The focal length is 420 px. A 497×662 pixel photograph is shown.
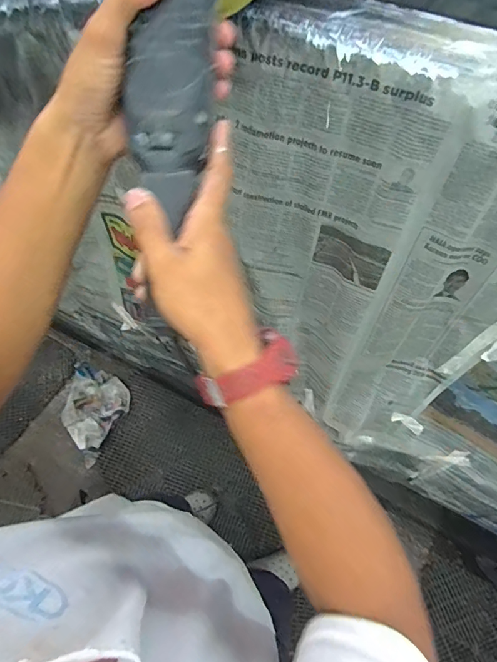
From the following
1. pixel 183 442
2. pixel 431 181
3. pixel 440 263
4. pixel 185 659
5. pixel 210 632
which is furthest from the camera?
pixel 183 442

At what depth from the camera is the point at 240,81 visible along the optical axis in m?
0.45

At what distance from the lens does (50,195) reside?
0.34m

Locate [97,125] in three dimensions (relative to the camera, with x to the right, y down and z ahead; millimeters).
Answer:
(-120, -163, 333)

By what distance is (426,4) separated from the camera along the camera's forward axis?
374 mm

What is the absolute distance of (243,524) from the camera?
4.718 feet

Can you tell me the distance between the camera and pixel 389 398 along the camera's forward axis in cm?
65.0

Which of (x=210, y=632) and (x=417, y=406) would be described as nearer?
(x=210, y=632)

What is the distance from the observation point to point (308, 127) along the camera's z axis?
458 millimetres

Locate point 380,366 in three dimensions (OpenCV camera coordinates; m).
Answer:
(0.198, 0.054, 0.629)

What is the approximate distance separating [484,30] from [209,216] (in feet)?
0.98

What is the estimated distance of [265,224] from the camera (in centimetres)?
55.2

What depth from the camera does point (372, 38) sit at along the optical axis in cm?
39.2

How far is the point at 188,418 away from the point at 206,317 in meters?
1.36

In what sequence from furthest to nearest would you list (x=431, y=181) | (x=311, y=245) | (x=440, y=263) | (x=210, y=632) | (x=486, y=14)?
(x=311, y=245) > (x=440, y=263) > (x=431, y=181) > (x=486, y=14) > (x=210, y=632)

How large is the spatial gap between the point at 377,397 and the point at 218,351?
42.8 centimetres

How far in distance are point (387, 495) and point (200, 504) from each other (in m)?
0.66

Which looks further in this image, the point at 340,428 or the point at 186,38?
the point at 340,428

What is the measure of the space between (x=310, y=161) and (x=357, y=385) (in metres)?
0.34

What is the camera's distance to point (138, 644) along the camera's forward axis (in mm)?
267

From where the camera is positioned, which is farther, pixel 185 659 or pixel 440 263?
pixel 440 263

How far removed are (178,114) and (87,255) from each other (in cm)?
57.4

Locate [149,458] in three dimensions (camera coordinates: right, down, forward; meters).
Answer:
(-0.364, 0.471, 1.548)
